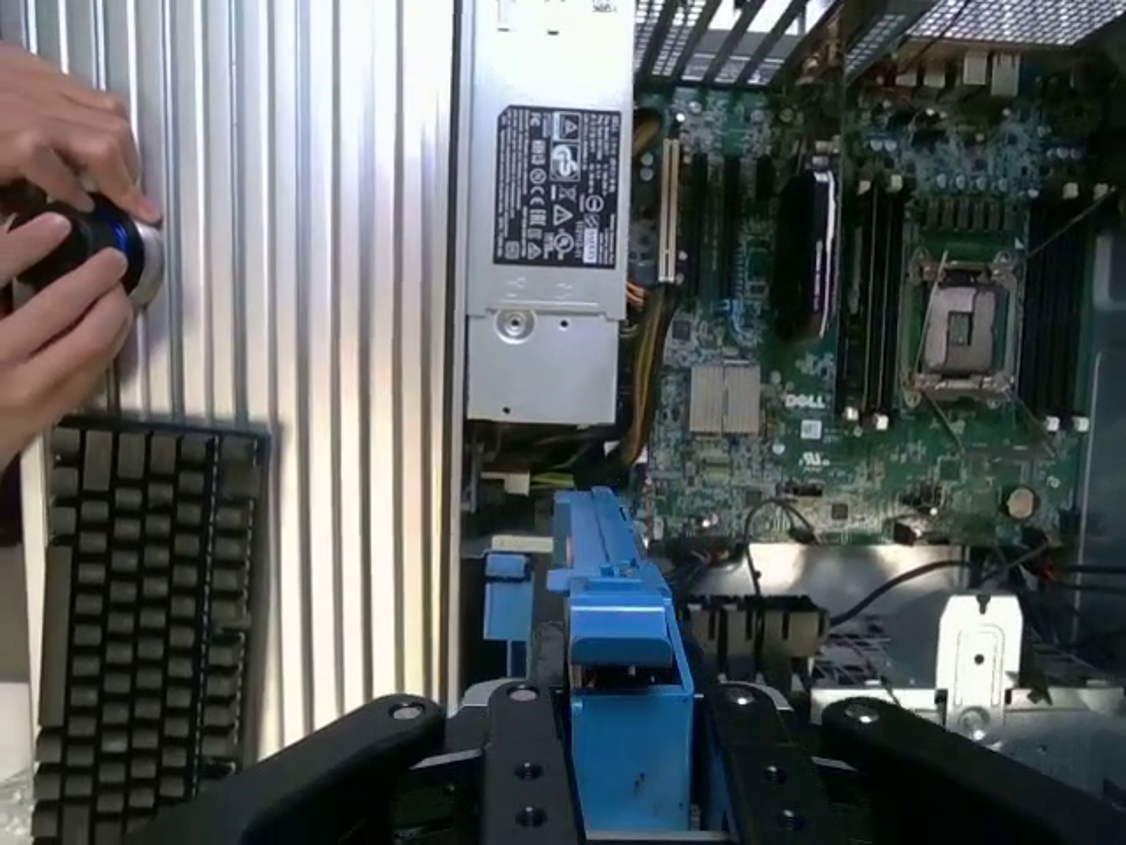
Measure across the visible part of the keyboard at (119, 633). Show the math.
Actual size ≈ 12.1 cm
Edge pixels: (45, 629), (247, 640)
Size in the image = sqrt((247 - 45)^2 + (640 - 629)^2) = 202 px
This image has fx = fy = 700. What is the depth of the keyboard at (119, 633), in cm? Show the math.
Depth = focal length * actual size / size in the image = 700 * 12.1 / 202 = 41.9 cm
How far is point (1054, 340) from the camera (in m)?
0.448
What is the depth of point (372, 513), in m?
0.458
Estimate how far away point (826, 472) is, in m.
0.451
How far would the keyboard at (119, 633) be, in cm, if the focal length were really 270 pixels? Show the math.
Depth = focal length * actual size / size in the image = 270 * 12.1 / 202 = 16.2 cm
